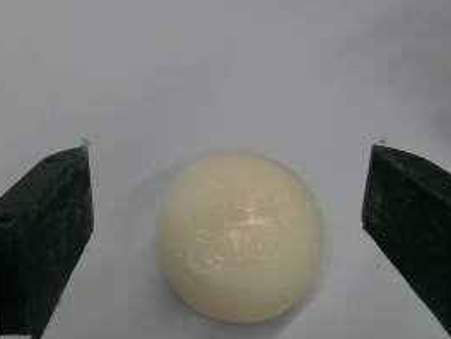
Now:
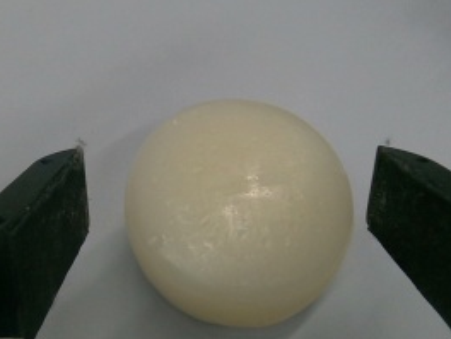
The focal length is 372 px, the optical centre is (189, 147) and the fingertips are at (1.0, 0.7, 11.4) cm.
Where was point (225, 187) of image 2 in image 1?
[231, 217]
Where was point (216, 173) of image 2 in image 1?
[224, 207]
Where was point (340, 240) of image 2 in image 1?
[315, 257]
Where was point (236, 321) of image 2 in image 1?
[238, 314]
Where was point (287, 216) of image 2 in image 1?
[276, 238]
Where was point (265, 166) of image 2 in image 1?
[260, 202]
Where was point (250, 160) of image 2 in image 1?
[249, 197]
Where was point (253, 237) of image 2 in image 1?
[252, 252]
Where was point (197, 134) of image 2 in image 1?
[210, 177]
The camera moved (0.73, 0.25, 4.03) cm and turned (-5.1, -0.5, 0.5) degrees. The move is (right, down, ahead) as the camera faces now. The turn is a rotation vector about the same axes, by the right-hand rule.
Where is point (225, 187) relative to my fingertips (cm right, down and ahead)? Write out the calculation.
Same point in image 1: (231, 217)
Lens distortion: small
Corrected for the turn = (231, 217) rotated by (5.1, 0.5, -0.5) degrees = (234, 183)
Parallax in x = 234 − 225 = 9 px, too small to triangulate
Depth by eye ≈ 10.0 cm
Right of the camera = (x − centre x) × depth / focal length = (225 − 189) × 10.0 / 372 = 1.0 cm
Down from the camera = (y − centre y) × depth / focal length = (187 − 147) × 10.0 / 372 = 1.1 cm
Offset = (right, down, depth) − fingertips = (1.0, 1.1, 10.0) − (1.0, 0.7, 11.4) = (0.0, 0.4, -1.4) cm
Would the fingertips close on that exact spot? yes
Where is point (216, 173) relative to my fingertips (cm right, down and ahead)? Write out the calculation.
Same point in image 1: (224, 207)
Lens distortion: small
Corrected for the turn = (224, 207) rotated by (5.1, 0.5, -0.5) degrees = (227, 173)
Parallax in x = 227 − 216 = 11 px
Pixels from centre = 227 − 189 = 38 px
Depth = (focal length × move right − pixels from centre × move ahead) / parallax = (372 × 0.73 − 38 × 4.03) / 11 = (271.56 − 153.14) / 11 = 118.42 / 11 = 10.8 cm
Right of the camera = (x − centre x) × depth / focal length = (216 − 189) × 10.8 / 372 = 0.8 cm
Down from the camera = (y − centre y) × depth / focal length = (173 − 147) × 10.8 / 372 = 0.8 cm
Offset = (right, down, depth) − fingertips = (0.8, 0.8, 10.8) − (1.0, 0.7, 11.4) = (-0.2, 0.1, -0.6) cm
Would the fingertips close on that exact spot? yes
